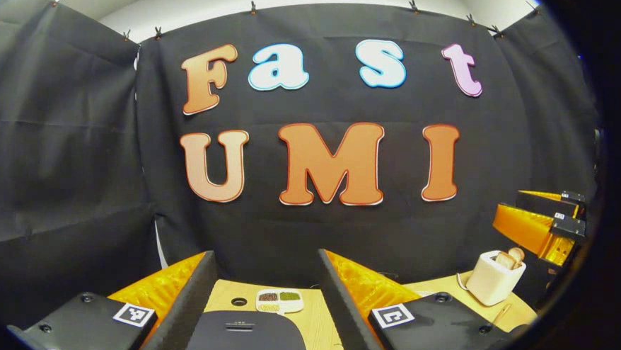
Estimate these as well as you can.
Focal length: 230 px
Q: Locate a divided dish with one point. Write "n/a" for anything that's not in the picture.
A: [279, 300]
